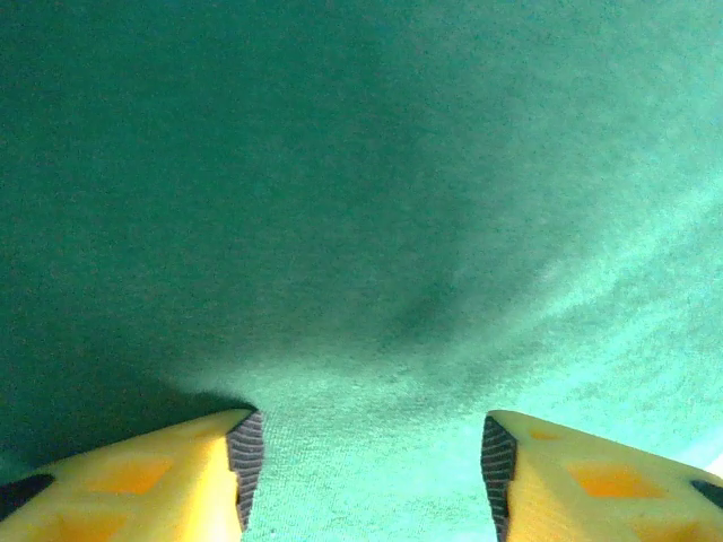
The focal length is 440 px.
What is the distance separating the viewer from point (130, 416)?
0.278ft

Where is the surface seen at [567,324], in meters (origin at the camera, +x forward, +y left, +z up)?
(0.123, -0.058, -0.015)

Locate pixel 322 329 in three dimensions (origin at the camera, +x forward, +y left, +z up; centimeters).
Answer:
(9.5, 0.8, -1.3)

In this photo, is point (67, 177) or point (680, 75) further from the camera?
point (680, 75)

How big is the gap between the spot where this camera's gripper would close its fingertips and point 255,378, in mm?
26

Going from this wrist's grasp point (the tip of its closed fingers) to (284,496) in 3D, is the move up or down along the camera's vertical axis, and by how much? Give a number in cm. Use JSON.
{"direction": "down", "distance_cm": 2.2}

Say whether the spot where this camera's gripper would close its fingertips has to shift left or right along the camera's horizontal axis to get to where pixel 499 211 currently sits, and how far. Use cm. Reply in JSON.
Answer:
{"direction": "right", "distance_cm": 3.0}

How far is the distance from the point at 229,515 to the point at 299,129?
0.075 m

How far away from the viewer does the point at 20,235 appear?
0.065 meters

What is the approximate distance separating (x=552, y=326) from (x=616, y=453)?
0.054 meters

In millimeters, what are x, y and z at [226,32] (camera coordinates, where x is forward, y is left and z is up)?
(63, 19, 34)

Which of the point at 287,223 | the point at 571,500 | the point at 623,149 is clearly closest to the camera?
the point at 571,500

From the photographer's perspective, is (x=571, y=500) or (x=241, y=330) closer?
(x=571, y=500)

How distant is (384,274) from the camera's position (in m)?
0.095

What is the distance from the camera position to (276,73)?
0.223 feet

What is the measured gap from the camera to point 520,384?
12.7 centimetres

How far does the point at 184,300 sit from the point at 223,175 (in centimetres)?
2.5

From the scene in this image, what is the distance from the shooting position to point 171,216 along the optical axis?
0.072m

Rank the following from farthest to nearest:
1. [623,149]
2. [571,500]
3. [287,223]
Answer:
[623,149] → [287,223] → [571,500]

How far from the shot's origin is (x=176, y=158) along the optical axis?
0.068 metres

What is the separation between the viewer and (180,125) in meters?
0.066

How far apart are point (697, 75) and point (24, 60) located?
0.419 feet

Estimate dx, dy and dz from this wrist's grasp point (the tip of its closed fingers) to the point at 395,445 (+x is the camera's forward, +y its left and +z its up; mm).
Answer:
(24, -8, -12)

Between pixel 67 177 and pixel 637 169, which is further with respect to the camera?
pixel 637 169

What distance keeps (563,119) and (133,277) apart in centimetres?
9.0

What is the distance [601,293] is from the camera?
12.2 cm

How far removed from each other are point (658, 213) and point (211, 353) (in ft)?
0.382
